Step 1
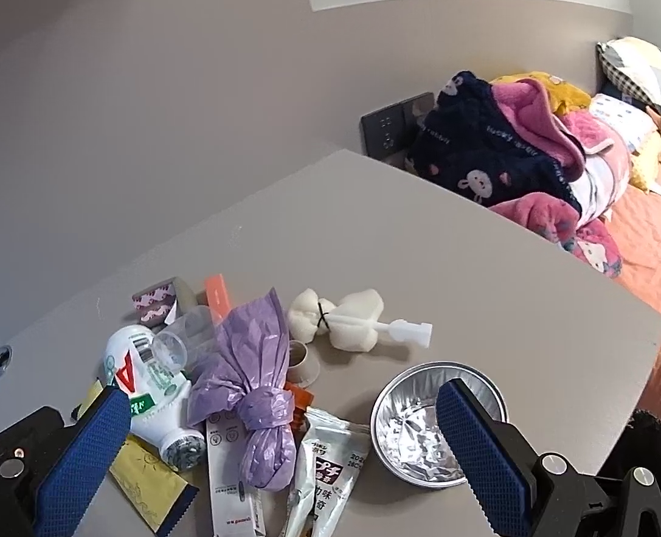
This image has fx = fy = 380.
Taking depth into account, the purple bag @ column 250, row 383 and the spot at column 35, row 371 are 30.7 centimetres apart.
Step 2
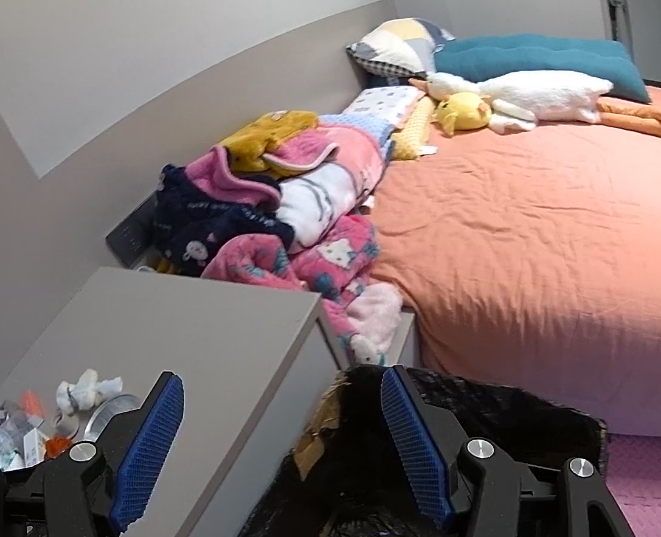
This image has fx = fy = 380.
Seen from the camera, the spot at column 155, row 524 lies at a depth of 23.8 centimetres.
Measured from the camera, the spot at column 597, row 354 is 60.0 centimetres away.
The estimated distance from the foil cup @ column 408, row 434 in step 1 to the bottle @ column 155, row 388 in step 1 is 18.5 centimetres.
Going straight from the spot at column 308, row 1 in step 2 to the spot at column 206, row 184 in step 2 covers 110.9 centimetres.
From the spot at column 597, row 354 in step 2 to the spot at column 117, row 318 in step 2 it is 87.1 centimetres.
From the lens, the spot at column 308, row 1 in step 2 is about 122.8 centimetres away.
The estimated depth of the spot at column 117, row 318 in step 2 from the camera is 48.2 centimetres.
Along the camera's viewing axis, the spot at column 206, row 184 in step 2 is 64.1 centimetres out.
